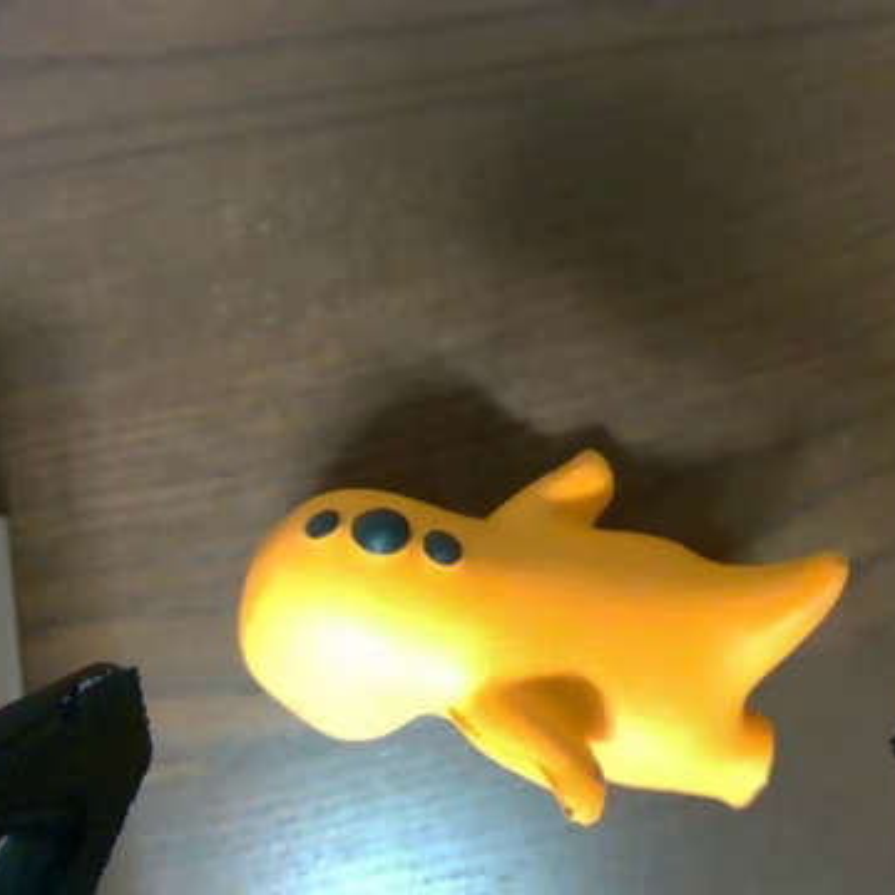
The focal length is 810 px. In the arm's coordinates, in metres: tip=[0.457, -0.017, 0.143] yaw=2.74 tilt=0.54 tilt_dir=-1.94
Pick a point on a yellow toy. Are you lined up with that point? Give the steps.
Yellow toy: pixel (525, 632)
Where the gripper would land: (527, 637)
Gap right in the picture: about 0.000 m
Gap up in the picture: about 0.001 m
Picture right, in the arm's axes = (cos(yaw), sin(yaw)) = (cos(2.74), sin(2.74)) = (-0.920, 0.391)
Picture up, in the arm's axes = (-sin(yaw), cos(yaw)) = (-0.391, -0.920)
Move = gap right * picture right + gap up * picture up = 0.000 * (-0.920, 0.391) + 0.001 * (-0.391, -0.920) = (0.000, -0.001) m
Target = tip + move = (0.457, -0.017) + (0.000, -0.001) = (0.457, -0.018) m
Distance to move = sqrt(0.000^2 + (-0.001)^2) = 0.001 m
Lined up (within 0.02 m)? 0.001 < 0.02, so yes
